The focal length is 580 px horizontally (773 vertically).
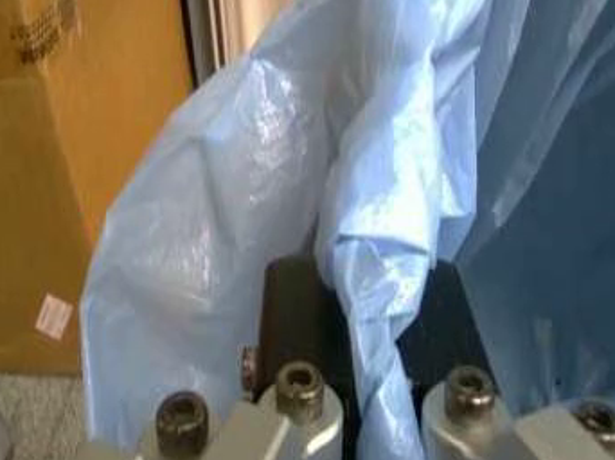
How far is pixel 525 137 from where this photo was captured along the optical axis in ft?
0.62

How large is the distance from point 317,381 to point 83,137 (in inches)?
18.68

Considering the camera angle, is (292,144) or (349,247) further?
(292,144)

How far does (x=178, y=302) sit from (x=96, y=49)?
0.44 meters

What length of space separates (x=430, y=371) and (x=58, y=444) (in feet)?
1.91

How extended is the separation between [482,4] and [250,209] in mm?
64

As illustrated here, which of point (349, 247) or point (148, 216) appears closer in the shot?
point (349, 247)

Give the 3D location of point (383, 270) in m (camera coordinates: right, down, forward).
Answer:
(0.013, 0.005, 0.102)

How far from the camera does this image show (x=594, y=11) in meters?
0.17

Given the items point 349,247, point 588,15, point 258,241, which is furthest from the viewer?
point 588,15

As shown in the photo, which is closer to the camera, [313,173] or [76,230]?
[313,173]

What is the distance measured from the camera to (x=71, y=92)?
489 mm

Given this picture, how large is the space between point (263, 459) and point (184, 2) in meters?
0.74

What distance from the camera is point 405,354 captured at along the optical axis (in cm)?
10.3

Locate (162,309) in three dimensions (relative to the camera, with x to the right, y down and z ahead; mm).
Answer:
(-37, 15, 147)

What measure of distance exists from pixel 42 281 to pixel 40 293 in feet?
0.04

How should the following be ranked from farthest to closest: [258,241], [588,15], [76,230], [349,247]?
[76,230]
[588,15]
[258,241]
[349,247]

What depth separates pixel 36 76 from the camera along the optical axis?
1.475 feet

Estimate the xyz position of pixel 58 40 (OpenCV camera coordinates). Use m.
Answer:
(-0.201, -0.115, 0.468)

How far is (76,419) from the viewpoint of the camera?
607 mm

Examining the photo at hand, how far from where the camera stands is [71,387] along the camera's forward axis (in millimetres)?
629

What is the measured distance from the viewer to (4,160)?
0.49m

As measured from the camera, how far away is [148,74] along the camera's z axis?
65.2 cm
